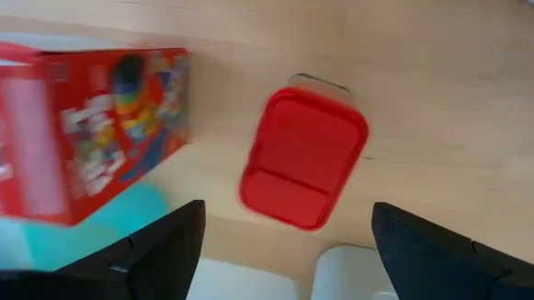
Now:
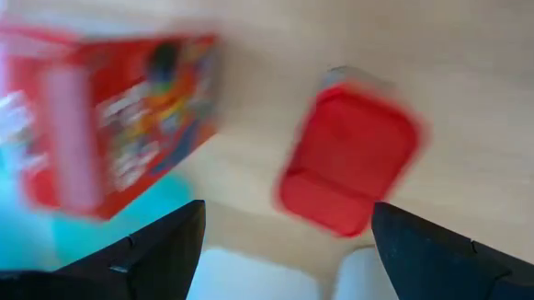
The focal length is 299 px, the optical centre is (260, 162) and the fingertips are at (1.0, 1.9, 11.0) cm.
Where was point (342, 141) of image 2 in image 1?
[293, 137]
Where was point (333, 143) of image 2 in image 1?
[286, 140]
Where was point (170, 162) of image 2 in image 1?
[140, 169]
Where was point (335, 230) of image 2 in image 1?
[297, 224]
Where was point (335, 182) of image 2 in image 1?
[291, 178]
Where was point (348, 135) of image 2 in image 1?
[299, 132]
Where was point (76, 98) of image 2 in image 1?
[38, 106]
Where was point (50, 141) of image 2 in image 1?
[13, 149]
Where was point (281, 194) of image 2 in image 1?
[242, 192]
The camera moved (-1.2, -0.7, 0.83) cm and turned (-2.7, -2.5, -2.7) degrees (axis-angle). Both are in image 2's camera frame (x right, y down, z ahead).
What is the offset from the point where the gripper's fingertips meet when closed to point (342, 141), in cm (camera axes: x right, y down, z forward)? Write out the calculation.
Same point in image 1: (293, 137)
Lens distortion: small
Corrected for the turn = (293, 137) rotated by (2.7, 2.5, 2.7) degrees = (308, 124)
Disparity in x = 308 - 342 = -34 px
Pixels from centre = 308 - 260 = 48 px
Depth = (focal length * move right - pixels from centre * move ahead) / disparity = (299 * (-1.2) - 48 * 0.83) / (-34) = (-358.8 - 39.84) / (-34) = -398.64 / (-34) = 11.7 cm
Right of the camera = (x - centre x) * depth / focal length = (342 - 260) * 11.7 / 299 = 3.2 cm
Down from the camera = (y - centre y) * depth / focal length = (141 - 162) * 11.7 / 299 = -0.8 cm
From the fingertips = (right, down, depth) - fingertips = (3.2, -0.8, 11.7) - (1.0, 1.9, 11.0) = (2.2, -2.7, 0.7) cm
If I closed now, would that point be between the fingertips? no
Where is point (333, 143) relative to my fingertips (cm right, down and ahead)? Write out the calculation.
Same point in image 1: (286, 140)
Lens distortion: small
Corrected for the turn = (286, 140) rotated by (2.7, 2.5, 2.7) degrees = (301, 127)
Disparity in x = 301 - 333 = -32 px
Pixels from centre = 301 - 260 = 41 px
Depth = (focal length * move right - pixels from centre * move ahead) / disparity = (299 * (-1.2) - 41 * 0.83) / (-32) = (-358.8 - 34.03) / (-32) = -392.83 / (-32) = 12.3 cm
Right of the camera = (x - centre x) * depth / focal length = (333 - 260) * 12.3 / 299 = 3.0 cm
Down from the camera = (y - centre y) * depth / focal length = (143 - 162) * 12.3 / 299 = -0.8 cm
From the fingertips = (right, down, depth) - fingertips = (3.0, -0.8, 12.3) - (1.0, 1.9, 11.0) = (2.0, -2.7, 1.3) cm
If I closed now, would that point be between the fingertips? no
